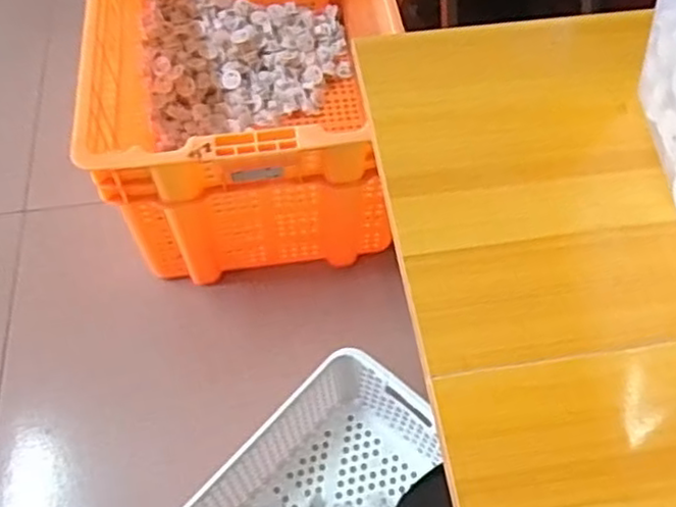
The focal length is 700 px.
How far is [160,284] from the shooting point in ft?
3.330

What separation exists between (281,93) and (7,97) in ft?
1.514

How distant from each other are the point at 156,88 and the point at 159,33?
10.0 cm

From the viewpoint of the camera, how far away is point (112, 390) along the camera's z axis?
96.2 cm

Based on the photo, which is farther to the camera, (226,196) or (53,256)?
(53,256)

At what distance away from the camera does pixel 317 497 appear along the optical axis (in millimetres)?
864

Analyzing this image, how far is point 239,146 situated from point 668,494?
52.9 centimetres

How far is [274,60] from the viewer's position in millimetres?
1195

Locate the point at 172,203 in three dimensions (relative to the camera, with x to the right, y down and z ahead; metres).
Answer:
(-0.196, -0.060, 0.839)

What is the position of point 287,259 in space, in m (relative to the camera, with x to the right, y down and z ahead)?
(-0.074, 0.008, 1.026)

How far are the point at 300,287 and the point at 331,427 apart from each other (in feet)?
0.698

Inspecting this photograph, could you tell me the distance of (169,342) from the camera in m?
0.986

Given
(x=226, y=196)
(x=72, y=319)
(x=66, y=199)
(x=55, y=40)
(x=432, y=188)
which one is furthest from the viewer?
(x=55, y=40)

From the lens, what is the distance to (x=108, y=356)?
3.200 feet

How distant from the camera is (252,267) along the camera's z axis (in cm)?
103.1

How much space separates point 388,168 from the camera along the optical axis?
0.495m

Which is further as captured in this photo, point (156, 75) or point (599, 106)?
point (156, 75)

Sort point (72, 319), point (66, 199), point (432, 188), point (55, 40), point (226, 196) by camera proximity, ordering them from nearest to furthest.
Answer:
point (432, 188), point (226, 196), point (72, 319), point (66, 199), point (55, 40)

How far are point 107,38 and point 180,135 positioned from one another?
24.6cm

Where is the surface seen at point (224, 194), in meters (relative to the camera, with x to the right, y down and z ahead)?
(-0.138, -0.073, 0.862)

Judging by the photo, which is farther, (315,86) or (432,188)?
(315,86)

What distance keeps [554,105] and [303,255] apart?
1.814 feet

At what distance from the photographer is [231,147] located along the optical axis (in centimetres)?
75.6
